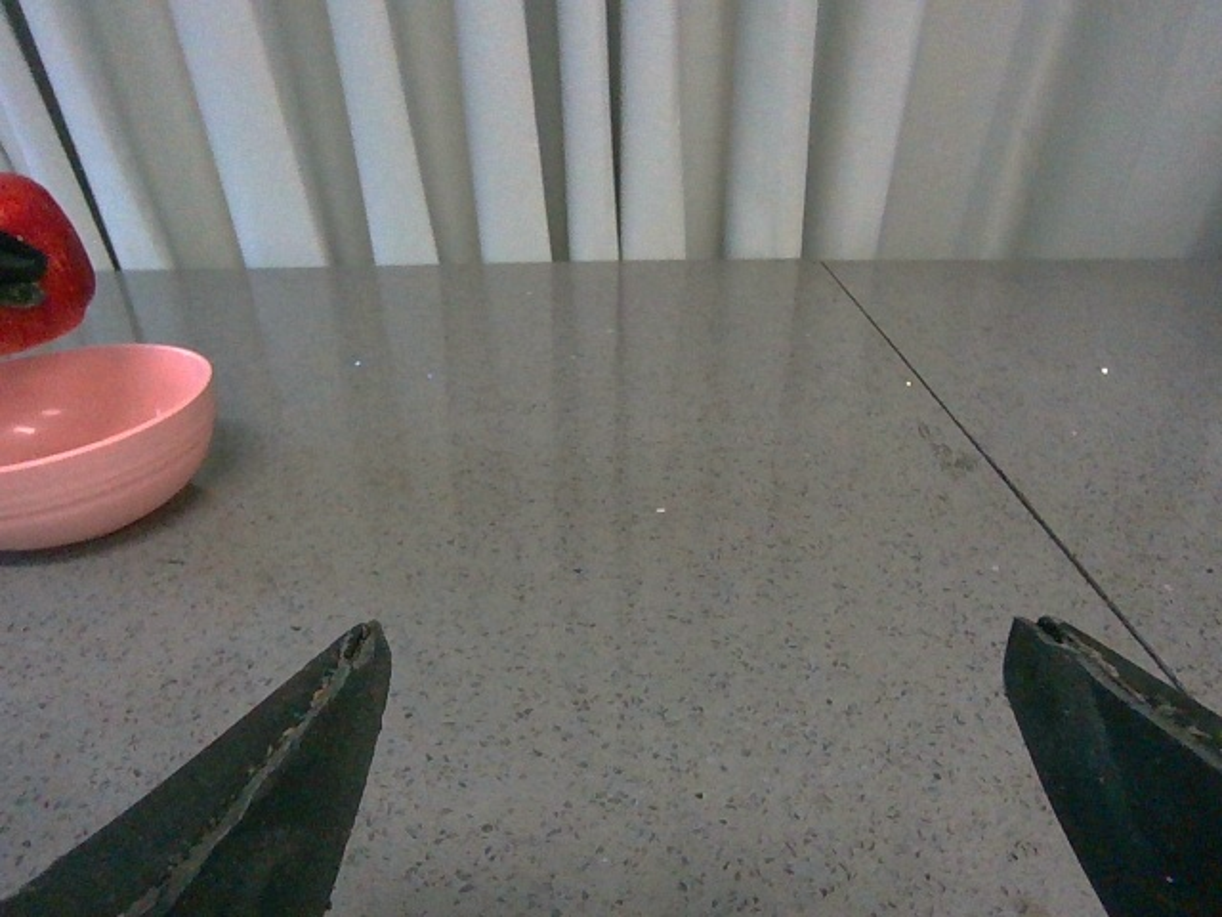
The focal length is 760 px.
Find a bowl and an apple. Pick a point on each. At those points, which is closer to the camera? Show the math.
Bowl: pixel (96, 469), depth ~ 29.9 cm
Apple: pixel (69, 287), depth ~ 35.4 cm
Depths: 29.9 < 35.4
Closer to the camera: bowl
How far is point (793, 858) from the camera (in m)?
0.206
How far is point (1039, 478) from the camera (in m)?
0.373
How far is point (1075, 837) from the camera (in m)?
0.087
